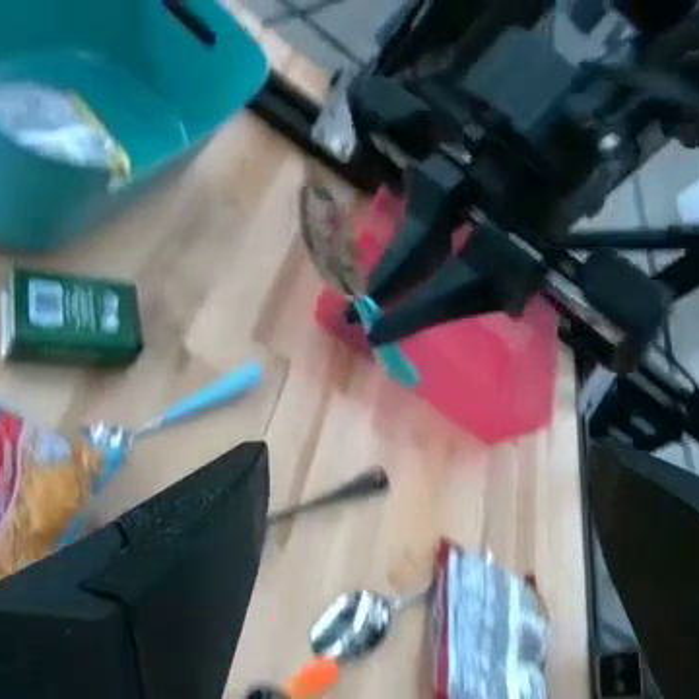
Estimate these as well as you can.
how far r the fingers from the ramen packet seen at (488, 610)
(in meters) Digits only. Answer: 0.429
